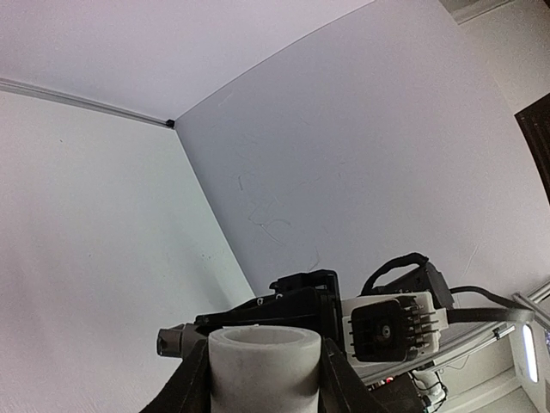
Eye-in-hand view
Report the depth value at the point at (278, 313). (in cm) approx. 17.6 centimeters
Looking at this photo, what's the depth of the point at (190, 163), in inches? approx. 36.6 inches
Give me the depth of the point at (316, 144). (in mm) approx. 820 millimeters
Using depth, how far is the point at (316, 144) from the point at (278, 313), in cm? approx. 69.8 centimeters
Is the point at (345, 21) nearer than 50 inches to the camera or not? yes
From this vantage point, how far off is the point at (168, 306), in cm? approx. 52.3 centimeters
